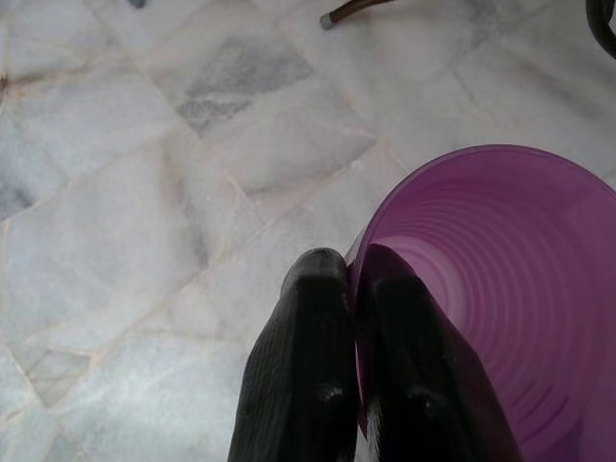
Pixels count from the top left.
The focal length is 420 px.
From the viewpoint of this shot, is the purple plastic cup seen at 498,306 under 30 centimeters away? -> yep
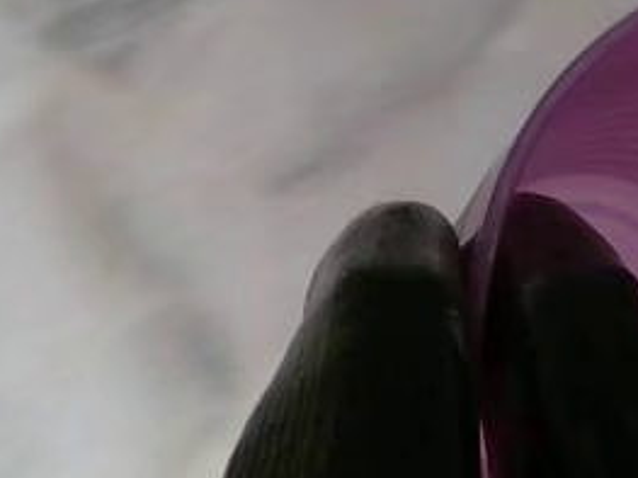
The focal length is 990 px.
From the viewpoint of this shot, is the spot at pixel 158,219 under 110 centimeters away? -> yep
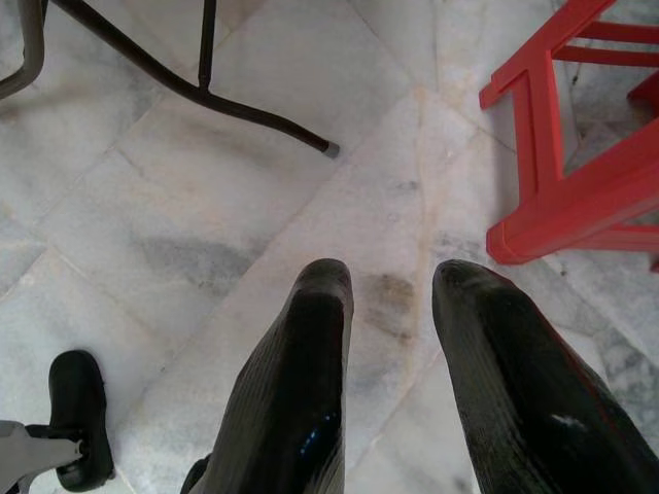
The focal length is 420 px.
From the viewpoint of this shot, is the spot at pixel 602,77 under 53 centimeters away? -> nope
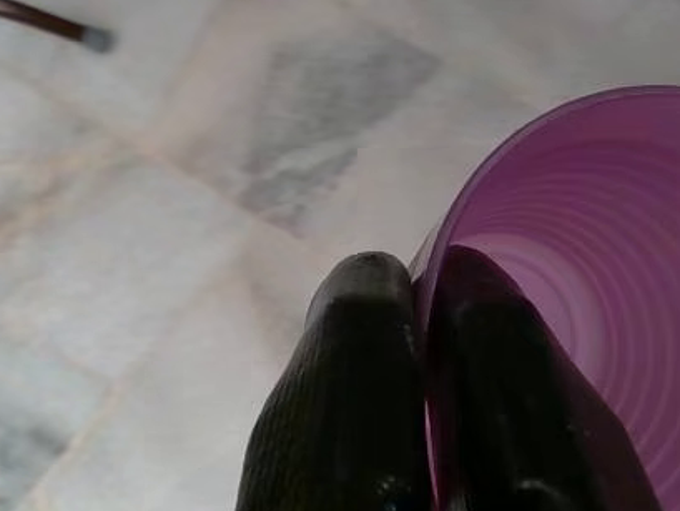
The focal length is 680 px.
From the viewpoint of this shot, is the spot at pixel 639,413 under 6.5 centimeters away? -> nope
